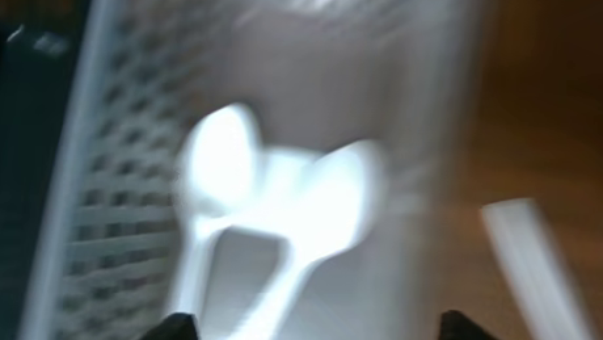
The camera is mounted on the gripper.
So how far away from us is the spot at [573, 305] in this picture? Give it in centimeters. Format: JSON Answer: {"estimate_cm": 20.1}
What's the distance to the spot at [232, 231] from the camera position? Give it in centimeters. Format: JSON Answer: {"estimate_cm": 23.1}
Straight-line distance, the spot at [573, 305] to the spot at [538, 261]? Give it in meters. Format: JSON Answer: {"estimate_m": 0.027}
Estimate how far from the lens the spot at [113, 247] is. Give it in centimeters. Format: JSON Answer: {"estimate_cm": 18.1}
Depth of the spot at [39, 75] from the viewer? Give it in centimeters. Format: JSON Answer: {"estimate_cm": 25.3}
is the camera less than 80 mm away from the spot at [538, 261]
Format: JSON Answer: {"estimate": false}
